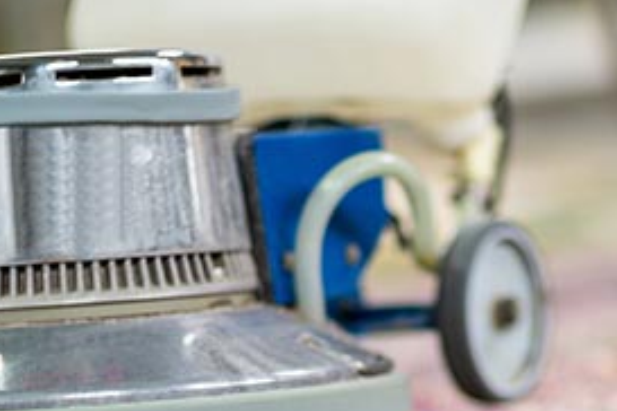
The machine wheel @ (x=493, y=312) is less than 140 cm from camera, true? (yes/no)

no

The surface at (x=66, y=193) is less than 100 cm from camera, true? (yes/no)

no

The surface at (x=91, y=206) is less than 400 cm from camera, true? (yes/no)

yes

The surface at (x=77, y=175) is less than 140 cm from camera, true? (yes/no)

no

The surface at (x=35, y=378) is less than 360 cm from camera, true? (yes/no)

yes

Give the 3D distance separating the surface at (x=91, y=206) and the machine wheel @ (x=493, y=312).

34.5 cm

